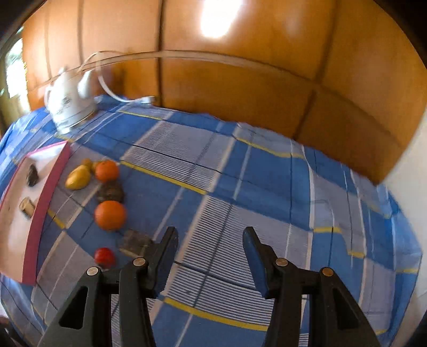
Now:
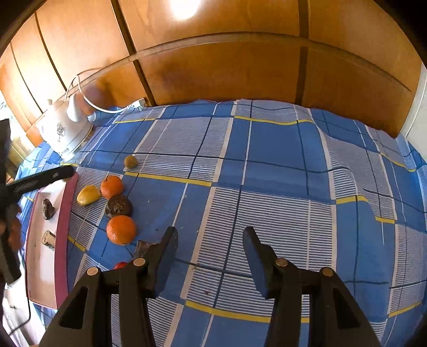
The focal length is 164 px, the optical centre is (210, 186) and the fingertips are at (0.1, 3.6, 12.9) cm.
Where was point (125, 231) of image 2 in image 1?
[114, 218]
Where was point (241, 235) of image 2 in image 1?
[227, 243]
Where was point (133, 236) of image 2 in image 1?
[121, 224]
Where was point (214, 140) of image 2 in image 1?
[214, 153]
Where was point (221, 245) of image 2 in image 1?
[207, 250]
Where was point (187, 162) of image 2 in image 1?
[185, 167]
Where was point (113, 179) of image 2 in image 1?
[110, 165]
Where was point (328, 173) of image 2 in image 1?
[310, 204]
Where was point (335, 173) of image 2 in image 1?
[317, 205]
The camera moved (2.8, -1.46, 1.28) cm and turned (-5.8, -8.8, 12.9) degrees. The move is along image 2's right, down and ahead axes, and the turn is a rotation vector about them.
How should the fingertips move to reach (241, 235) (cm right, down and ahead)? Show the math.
In image 1: (227, 243)
Lens distortion: small
Without the rotation = (227, 243) rotated by (5.8, 8.8, -12.9) degrees = (263, 219)
Shift in x = 263 - 241 = 22 px
Pixels from centre = 263 - 210 = 53 px
Depth = (focal length × move right - pixels from centre × move ahead) / shift = (164 × 2.8 - 53 × 1.28) / 22 = (459.2 - 67.84) / 22 = 391.36 / 22 = 17.8 cm
Right of the camera ≈ 3.5 cm
Down from the camera ≈ 5.5 cm
Offset = (right, down, depth) - fingertips = (3.5, 5.5, 17.8) - (0.1, 3.6, 12.9) = (3.4, 1.9, 4.9) cm
Between the fingers? no
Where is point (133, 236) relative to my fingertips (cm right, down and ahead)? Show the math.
In image 1: (121, 224)
Lens distortion: large, but it has little effect on this depth
Without the rotation = (121, 224) rotated by (5.8, 8.8, -12.9) degrees = (160, 220)
Shift in x = 160 - 133 = 27 px
Pixels from centre = 160 - 210 = -50 px
Depth = (focal length × move right - pixels from centre × move ahead) / shift = (164 × 2.8 - (-50) × 1.28) / 27 = (459.2 - (-64)) / 27 = 523.2 / 27 = 19.4 cm
Right of the camera ≈ -10.3 cm
Down from the camera ≈ 6.6 cm
Offset = (right, down, depth) - fingertips = (-10.3, 6.6, 19.4) - (0.1, 3.6, 12.9) = (-10.4, 3.0, 6.5) cm
Between the fingers? no
